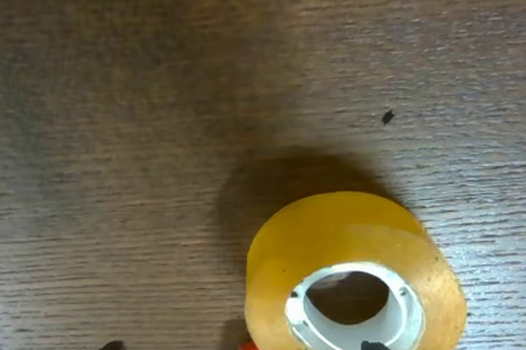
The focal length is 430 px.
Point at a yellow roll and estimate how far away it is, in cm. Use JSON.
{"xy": [343, 232], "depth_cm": 9.9}
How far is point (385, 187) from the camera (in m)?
0.11
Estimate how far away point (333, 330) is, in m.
0.12
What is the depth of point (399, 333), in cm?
11.2
